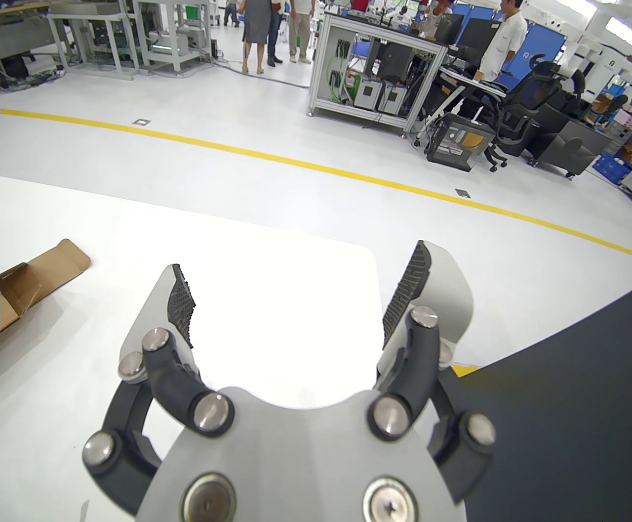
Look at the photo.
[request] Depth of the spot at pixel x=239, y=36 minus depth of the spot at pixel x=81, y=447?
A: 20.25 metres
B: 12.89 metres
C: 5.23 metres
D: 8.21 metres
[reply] C
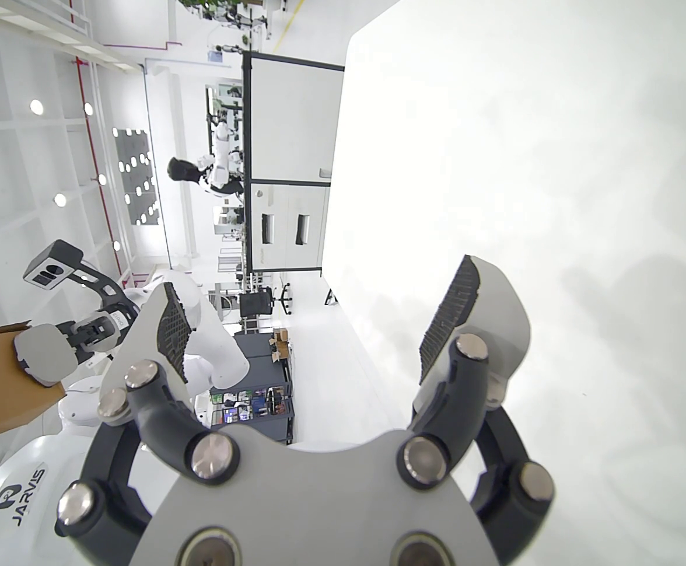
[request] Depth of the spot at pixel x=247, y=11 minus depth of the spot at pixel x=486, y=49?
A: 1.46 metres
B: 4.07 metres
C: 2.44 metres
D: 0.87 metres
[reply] B
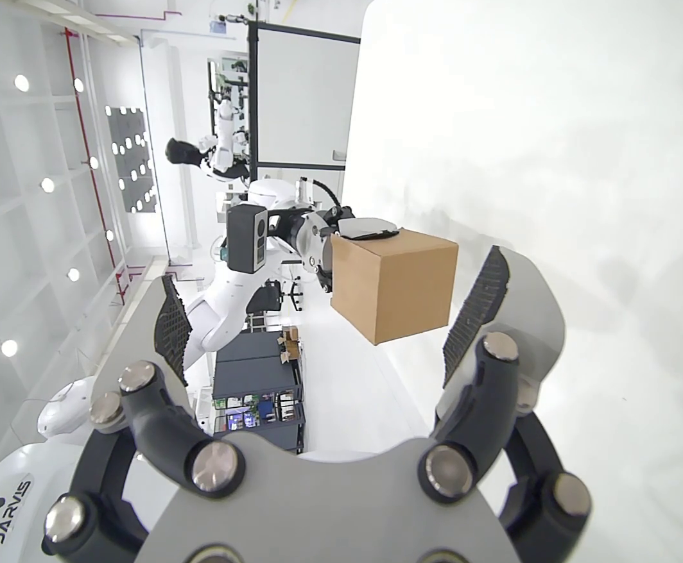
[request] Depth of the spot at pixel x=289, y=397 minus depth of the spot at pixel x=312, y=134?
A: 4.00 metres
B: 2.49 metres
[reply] A
